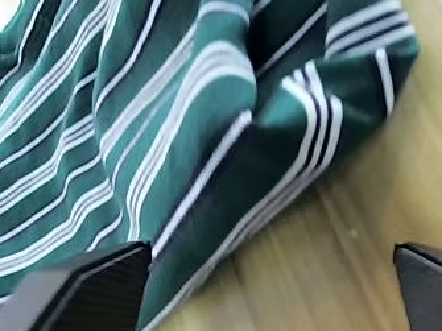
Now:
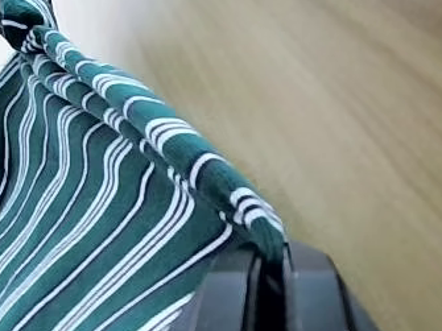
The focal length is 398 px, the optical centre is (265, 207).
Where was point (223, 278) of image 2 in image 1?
moved
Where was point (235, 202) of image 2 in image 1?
moved
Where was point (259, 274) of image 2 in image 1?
on the gripper
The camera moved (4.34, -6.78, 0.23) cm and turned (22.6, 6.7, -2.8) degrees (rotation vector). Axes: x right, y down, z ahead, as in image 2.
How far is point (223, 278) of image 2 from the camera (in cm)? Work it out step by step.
Match in image 1: it moved, so can't triangulate
Depth ≈ 7.5 cm
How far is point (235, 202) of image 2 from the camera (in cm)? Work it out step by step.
Match in image 1: it moved, so can't triangulate
Depth ≈ 10.0 cm
